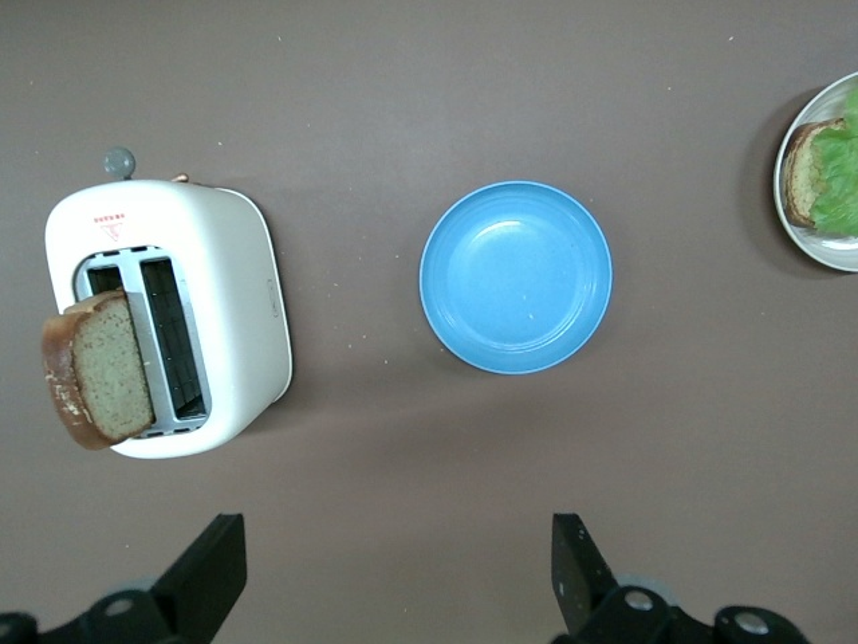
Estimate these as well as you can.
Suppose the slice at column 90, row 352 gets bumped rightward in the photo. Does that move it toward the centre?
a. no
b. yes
b. yes

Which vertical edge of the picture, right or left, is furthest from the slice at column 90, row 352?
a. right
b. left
a. right

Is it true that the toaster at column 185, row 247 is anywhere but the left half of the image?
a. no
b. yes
a. no

